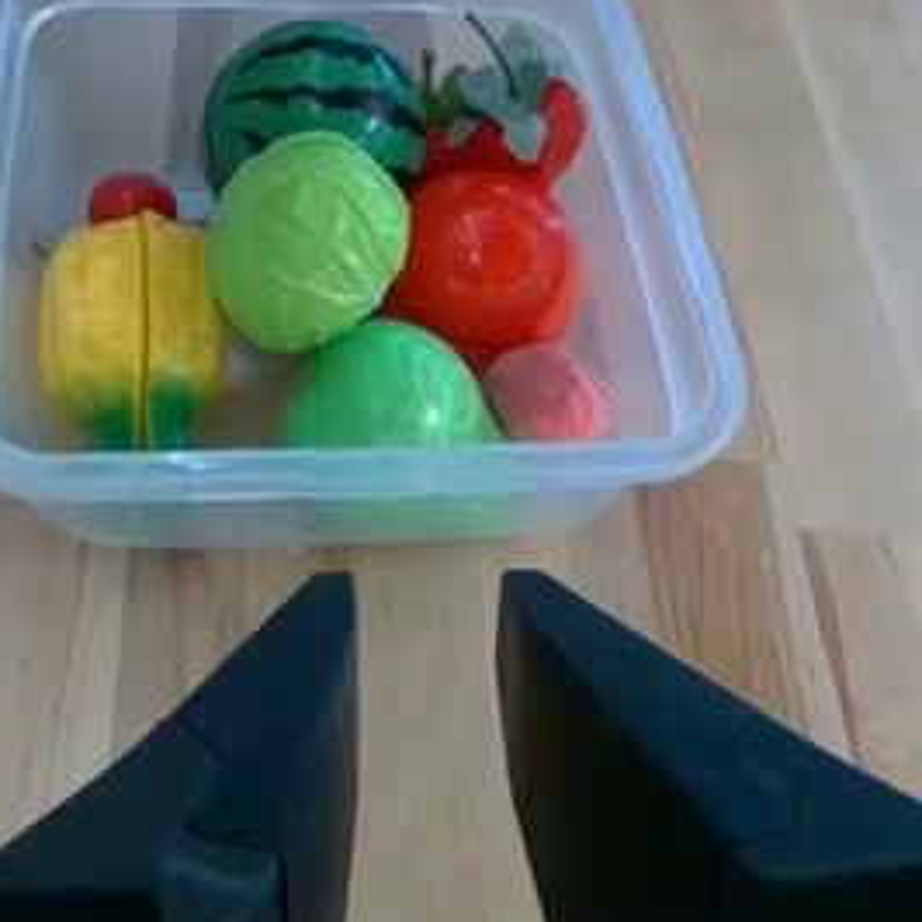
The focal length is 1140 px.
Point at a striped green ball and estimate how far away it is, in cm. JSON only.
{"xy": [310, 98], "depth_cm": 29.2}
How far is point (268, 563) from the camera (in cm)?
28.6
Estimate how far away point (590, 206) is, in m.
0.305
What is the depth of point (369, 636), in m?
0.279
